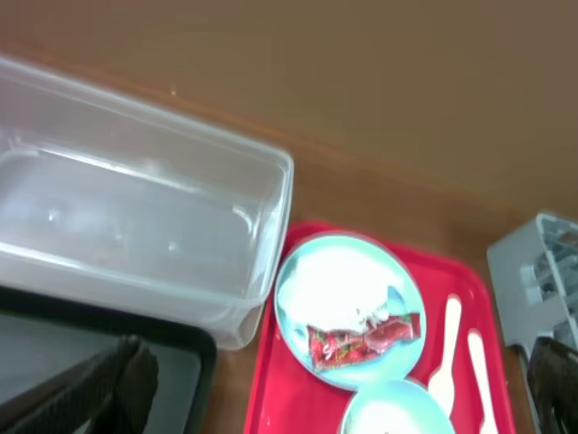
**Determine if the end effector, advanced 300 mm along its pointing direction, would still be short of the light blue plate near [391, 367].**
No.

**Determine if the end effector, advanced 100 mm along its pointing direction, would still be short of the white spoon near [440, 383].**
Yes.

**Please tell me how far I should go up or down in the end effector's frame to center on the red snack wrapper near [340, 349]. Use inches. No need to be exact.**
Down: 9 in.

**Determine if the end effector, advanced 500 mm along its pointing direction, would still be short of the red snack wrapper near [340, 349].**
No.

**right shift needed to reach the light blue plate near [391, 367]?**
Yes.

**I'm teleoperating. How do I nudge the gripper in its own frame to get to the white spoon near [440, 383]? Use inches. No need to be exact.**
Right: 4 in / down: 11 in / forward: 9 in.

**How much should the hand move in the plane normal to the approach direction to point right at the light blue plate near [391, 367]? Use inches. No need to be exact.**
Right: 2 in / down: 10 in.

